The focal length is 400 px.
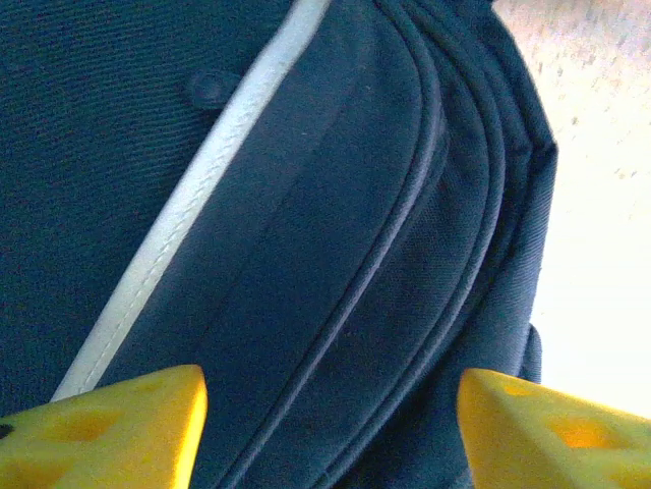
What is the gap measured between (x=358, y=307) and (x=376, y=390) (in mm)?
26

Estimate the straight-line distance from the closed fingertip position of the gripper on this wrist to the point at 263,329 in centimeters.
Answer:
3.0

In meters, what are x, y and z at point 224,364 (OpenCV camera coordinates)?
(-0.029, 0.035, 0.114)

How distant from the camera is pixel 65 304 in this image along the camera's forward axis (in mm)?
115

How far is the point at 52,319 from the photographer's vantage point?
0.115m

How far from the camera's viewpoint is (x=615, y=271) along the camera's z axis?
20.7 cm

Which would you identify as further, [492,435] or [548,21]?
[548,21]

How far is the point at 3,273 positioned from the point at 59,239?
0.77 inches

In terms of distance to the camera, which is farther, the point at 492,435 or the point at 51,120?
the point at 51,120

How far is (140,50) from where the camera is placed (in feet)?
0.377

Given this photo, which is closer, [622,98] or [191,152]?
[191,152]

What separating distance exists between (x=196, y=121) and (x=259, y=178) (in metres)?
0.025

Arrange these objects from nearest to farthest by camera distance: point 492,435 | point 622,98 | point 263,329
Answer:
point 492,435 → point 263,329 → point 622,98

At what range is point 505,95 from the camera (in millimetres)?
128

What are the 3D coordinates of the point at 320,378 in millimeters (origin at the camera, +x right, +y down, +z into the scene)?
(-1, 40, 117)

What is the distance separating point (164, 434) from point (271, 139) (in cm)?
7.9

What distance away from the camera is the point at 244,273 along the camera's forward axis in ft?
0.374

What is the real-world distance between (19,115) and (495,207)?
0.471ft

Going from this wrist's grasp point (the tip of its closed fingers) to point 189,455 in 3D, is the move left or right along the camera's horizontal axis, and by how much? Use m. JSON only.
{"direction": "left", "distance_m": 0.031}

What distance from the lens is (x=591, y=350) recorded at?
20.5cm

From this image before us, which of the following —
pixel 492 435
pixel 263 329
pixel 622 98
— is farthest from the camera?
pixel 622 98

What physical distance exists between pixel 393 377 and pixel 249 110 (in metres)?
0.089

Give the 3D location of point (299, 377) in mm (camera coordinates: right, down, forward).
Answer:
(-7, 38, 113)

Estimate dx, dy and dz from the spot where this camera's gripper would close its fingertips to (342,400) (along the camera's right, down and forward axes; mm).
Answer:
(4, 13, 25)

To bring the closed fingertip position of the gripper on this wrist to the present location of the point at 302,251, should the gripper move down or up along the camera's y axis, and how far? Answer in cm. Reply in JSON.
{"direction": "up", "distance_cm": 3.2}

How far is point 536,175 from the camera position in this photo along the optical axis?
4.96 inches

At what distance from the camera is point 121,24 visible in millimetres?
115
